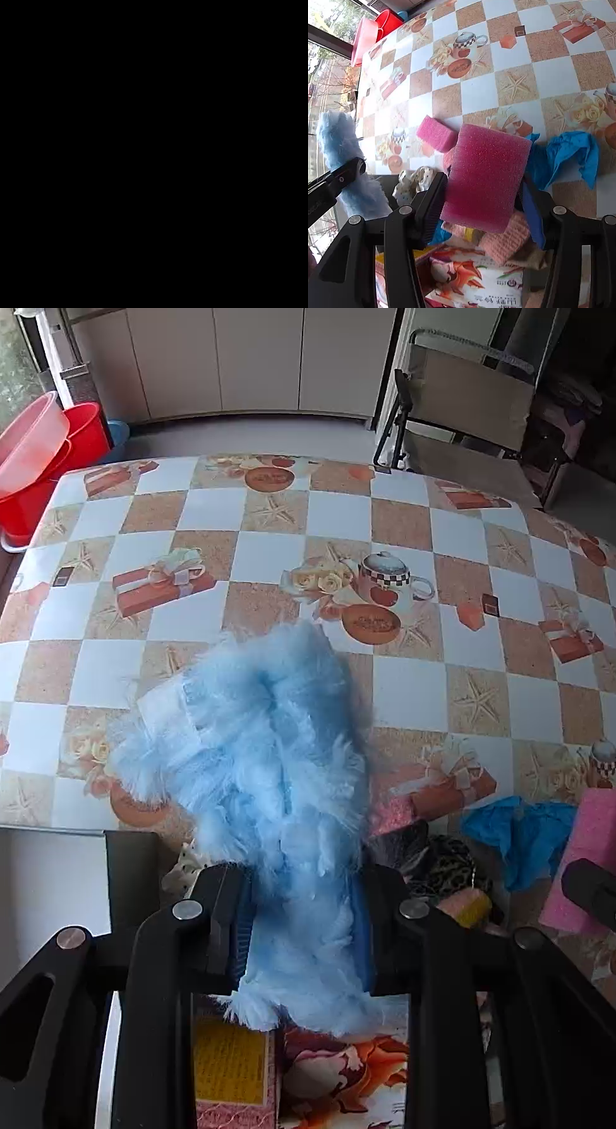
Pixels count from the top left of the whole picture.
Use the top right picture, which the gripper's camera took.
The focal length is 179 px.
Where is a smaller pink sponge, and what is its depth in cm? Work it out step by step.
Pixel: (436, 133)
Opposite edges: (430, 146), (444, 123)
Size in pixels = √((444 − 430)² + (146 − 123)²) = 27 px
Real size ≈ 4.6 cm
Distance from the camera = focal length × real size / size in pixels = 179 × 4.6 / 27 = 30.5 cm
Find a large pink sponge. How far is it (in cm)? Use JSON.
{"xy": [486, 178], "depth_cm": 10.7}
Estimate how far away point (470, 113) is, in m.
0.297
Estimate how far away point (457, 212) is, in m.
0.108
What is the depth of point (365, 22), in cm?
80.5
